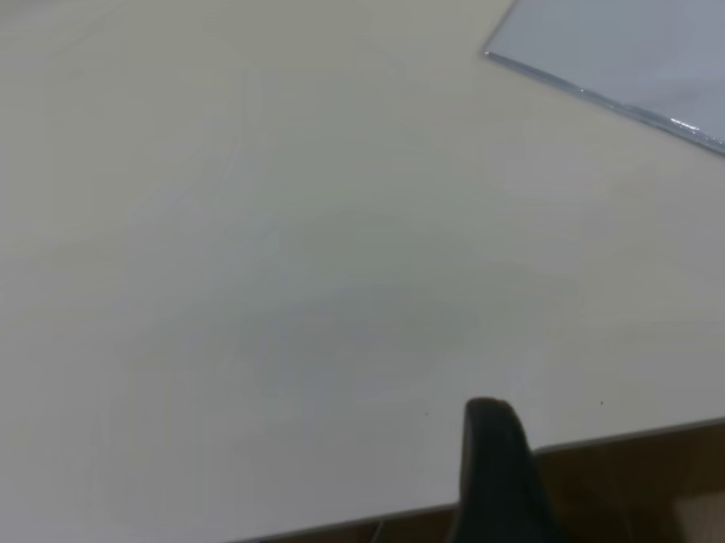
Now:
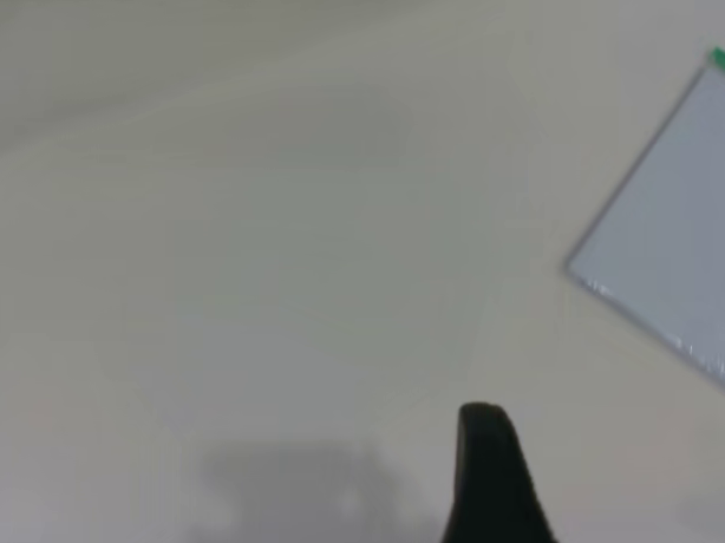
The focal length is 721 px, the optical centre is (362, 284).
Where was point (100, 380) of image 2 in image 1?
[67, 188]
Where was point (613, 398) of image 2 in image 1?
[538, 144]
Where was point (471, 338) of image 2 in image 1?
[404, 116]
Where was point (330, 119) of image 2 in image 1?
out of view
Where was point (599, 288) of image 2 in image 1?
[513, 63]
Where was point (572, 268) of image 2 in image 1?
[488, 50]
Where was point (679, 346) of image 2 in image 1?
[592, 96]
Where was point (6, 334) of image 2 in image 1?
out of view
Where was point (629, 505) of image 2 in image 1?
[566, 224]
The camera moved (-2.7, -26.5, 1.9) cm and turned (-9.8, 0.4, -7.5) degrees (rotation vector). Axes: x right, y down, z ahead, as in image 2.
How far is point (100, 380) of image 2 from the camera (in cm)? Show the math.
Same point in image 1: (67, 188)
Lens distortion: small
With the camera's turn undone = (67, 188) rotated by (9.8, -0.4, 7.5) degrees = (72, 18)
Parallax in y = 18 − 380 = -362 px
Pixels from centre = 18 − 284 = -266 px
Depth = (focal length × move down − pixels from centre × move ahead) / parallax = (721 × (-26.5) − (-266) × 1.9) / (-362) = (-19106.5 − (-505.4)) / (-362) = -18601.1 / (-362) = 51.4 cm
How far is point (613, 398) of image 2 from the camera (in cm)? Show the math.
Same point in image 1: (538, 144)
Lens distortion: small
With the camera's turn undone = (538, 144) rotated by (9.8, -0.4, 7.5) degrees = (567, 37)
Parallax in y = 37 − 398 = -361 px
Pixels from centre = 37 − 284 = -247 px
Depth = (focal length × move down − pixels from centre × move ahead) / parallax = (721 × (-26.5) − (-247) × 1.9) / (-361) = (-19106.5 − (-469.3)) / (-361) = -18637.2 / (-361) = 51.6 cm
